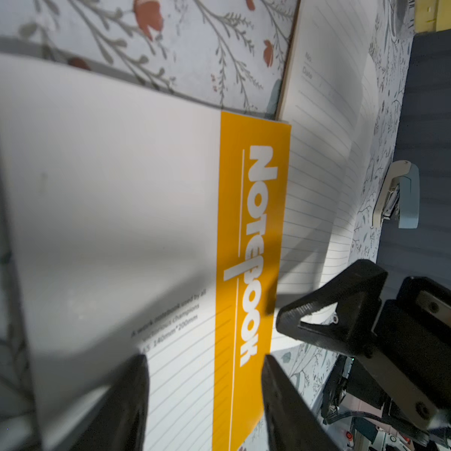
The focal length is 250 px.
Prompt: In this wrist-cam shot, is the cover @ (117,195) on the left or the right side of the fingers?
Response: left

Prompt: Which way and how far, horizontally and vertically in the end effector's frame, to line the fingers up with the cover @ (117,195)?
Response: left by 2.8 centimetres; up by 6.0 centimetres

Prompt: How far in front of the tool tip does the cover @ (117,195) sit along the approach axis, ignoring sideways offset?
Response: 1.3 centimetres

